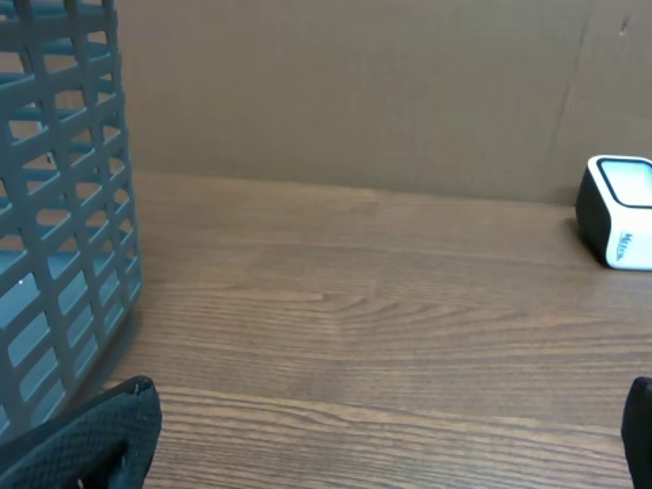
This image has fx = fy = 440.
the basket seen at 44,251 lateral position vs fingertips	left: 16.1 cm
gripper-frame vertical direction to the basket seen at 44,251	down
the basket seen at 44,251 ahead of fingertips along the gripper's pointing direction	11.4 cm
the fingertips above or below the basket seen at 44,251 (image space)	below
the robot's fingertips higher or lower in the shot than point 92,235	lower
